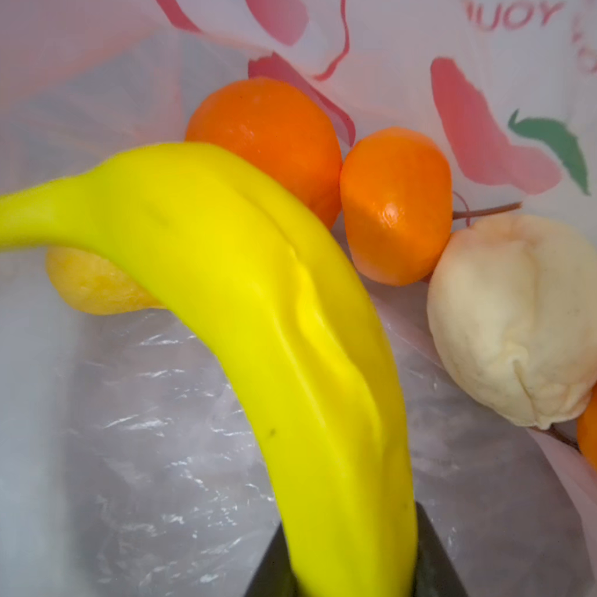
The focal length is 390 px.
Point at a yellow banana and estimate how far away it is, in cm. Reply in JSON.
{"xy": [210, 235], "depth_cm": 6.9}
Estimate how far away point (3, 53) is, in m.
0.247
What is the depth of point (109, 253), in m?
0.080
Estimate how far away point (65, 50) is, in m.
0.249
